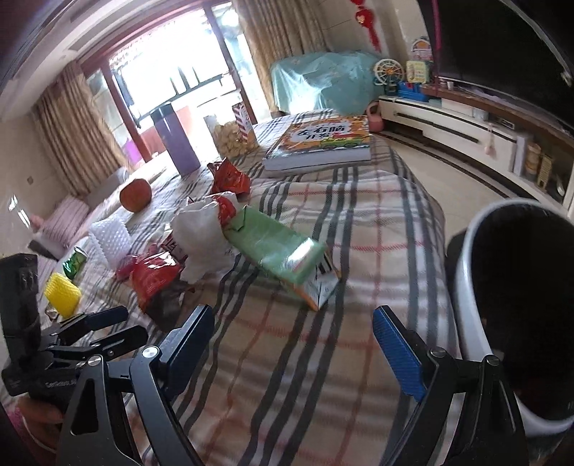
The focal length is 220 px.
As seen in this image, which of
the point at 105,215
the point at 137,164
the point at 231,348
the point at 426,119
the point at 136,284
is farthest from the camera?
the point at 137,164

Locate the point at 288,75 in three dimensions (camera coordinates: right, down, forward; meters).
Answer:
(-0.033, -1.608, 1.620)

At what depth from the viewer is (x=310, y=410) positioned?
10.2 cm

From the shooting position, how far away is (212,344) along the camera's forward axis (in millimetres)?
151

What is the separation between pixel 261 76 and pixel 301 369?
257.1cm

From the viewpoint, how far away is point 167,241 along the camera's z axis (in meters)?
0.207

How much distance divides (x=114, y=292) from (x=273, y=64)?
8.075 ft

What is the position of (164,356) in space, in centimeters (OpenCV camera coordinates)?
(-4.8, 4.2, 6.6)

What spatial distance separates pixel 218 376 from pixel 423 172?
133.1cm

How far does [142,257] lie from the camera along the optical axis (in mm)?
266

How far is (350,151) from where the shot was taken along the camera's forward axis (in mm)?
266

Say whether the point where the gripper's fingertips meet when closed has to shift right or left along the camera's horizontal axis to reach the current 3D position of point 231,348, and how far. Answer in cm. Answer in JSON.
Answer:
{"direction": "left", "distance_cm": 4.4}

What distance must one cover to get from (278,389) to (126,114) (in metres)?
2.913

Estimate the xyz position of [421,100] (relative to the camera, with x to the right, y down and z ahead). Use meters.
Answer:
(0.892, -0.998, 1.075)

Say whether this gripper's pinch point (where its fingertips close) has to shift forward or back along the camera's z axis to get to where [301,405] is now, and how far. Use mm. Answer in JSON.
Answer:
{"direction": "back", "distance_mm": 23}

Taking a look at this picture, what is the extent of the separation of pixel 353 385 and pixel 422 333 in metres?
0.049

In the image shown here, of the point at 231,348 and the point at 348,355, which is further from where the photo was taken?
the point at 231,348

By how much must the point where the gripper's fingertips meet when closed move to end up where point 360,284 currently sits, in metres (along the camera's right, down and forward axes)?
(0.046, -0.010, 0.018)

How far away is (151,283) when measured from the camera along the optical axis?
0.158 metres

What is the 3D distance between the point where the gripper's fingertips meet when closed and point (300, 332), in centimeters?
2.7

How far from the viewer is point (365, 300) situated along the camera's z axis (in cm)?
13.9

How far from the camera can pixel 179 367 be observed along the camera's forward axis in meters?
0.068

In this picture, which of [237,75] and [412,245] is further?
[237,75]

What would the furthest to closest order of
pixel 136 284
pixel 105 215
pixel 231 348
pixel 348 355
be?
pixel 105 215
pixel 136 284
pixel 231 348
pixel 348 355

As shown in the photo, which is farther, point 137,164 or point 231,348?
point 137,164

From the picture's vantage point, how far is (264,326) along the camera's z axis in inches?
6.04

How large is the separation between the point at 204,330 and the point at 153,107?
13.589ft
